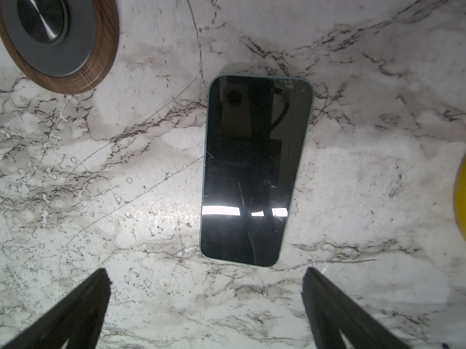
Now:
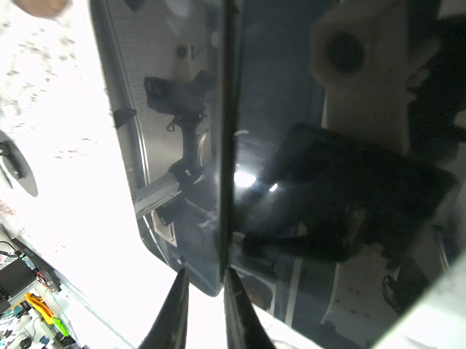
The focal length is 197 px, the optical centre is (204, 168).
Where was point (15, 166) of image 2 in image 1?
out of view
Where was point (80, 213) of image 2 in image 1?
[50, 252]
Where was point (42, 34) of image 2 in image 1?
[53, 102]
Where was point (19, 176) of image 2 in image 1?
out of view
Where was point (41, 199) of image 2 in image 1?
out of view
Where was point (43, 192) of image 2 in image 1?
out of view
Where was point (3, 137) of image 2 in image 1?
out of view
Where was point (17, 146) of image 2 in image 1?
out of view
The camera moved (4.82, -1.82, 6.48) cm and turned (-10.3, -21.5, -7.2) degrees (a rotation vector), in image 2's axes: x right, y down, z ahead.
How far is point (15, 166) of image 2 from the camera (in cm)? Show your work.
Match in image 1: out of view, so can't triangulate
Estimated depth ≈ 24.0 cm
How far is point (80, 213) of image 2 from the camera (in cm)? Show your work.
Match in image 1: (50, 252)
Lens distortion: small, but non-square pixels can throw off triangulation
Estimated depth ≈ 20.5 cm
